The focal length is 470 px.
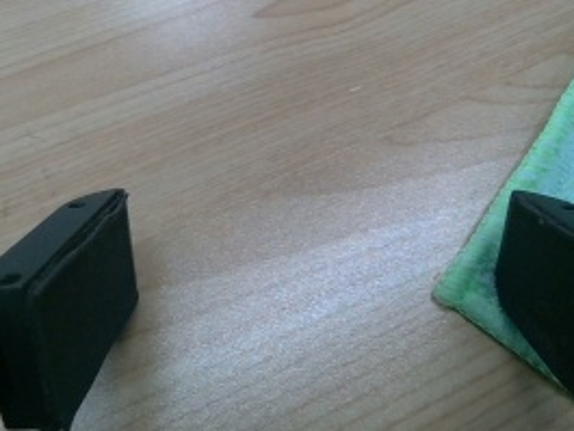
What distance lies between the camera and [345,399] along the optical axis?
0.302 ft

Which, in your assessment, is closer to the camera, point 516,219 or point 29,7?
point 516,219

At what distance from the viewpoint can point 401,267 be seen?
105 mm

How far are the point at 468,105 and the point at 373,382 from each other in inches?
3.04

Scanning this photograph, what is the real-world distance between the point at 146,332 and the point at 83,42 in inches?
3.37

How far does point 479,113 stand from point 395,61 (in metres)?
0.027

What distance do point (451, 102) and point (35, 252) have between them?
10.5cm

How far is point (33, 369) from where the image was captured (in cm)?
6.2

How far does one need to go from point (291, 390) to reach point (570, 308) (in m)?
0.052

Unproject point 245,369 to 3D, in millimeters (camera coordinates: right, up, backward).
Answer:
(-8, -31, -94)

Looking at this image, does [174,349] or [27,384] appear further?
[174,349]

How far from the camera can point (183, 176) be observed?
114mm

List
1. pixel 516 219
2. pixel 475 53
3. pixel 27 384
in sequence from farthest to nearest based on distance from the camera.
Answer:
pixel 475 53 > pixel 516 219 > pixel 27 384

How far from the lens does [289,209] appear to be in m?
0.111

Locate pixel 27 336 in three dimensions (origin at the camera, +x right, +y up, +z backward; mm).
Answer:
(-34, -16, -61)

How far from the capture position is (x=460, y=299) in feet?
0.331

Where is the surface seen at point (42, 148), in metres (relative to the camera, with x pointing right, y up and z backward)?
(-0.061, 0.017, -0.116)

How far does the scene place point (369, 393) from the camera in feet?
0.304

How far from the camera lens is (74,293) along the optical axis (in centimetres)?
6.9

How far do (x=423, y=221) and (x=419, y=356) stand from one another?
0.031m

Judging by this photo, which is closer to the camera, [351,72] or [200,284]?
[200,284]

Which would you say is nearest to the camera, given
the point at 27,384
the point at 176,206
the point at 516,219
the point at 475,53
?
the point at 27,384

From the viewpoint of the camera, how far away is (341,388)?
0.093 metres
